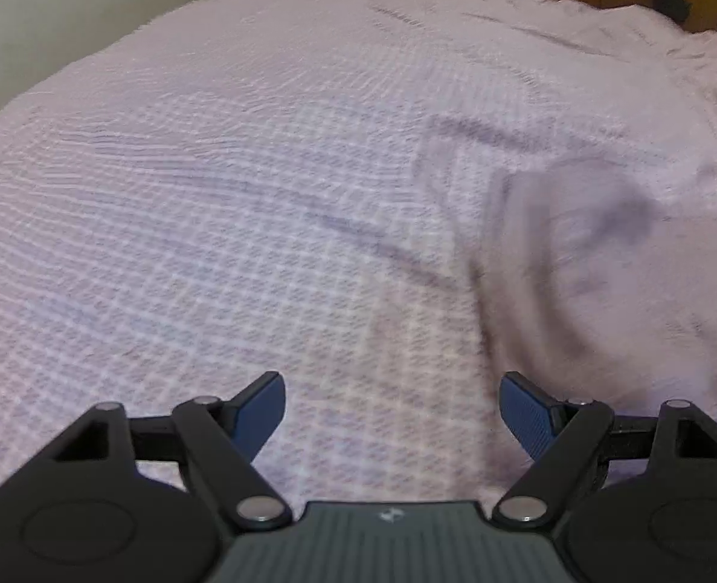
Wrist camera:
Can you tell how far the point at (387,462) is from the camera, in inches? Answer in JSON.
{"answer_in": 8.2}

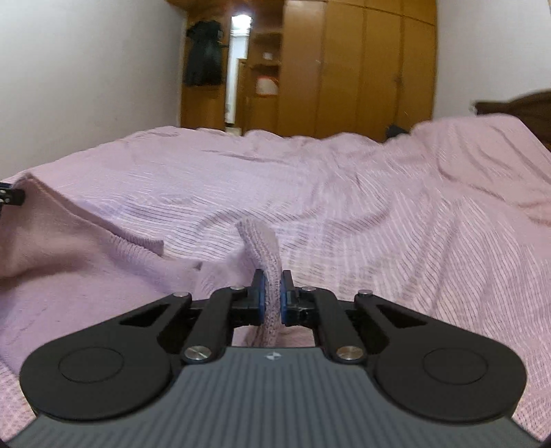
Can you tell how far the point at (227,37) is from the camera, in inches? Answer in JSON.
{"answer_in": 98.4}

